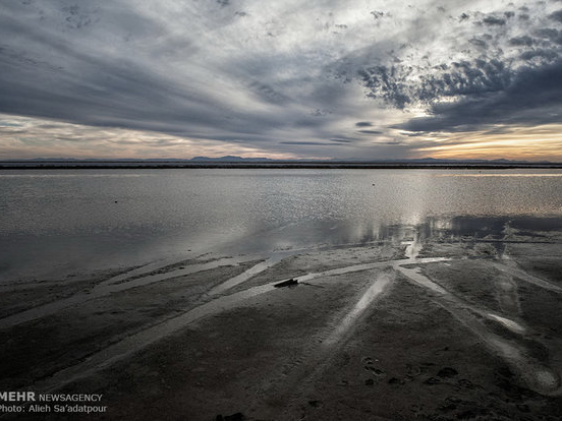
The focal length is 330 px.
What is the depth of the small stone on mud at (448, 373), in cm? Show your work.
Edges: (436, 373), (457, 373)
Physical size ≈ 33.6 cm
Apparent size = 457 - 436 = 21 px
Depth = focal length · physical size / apparent size = 330 · 33.6 / 21 = 528.0 cm
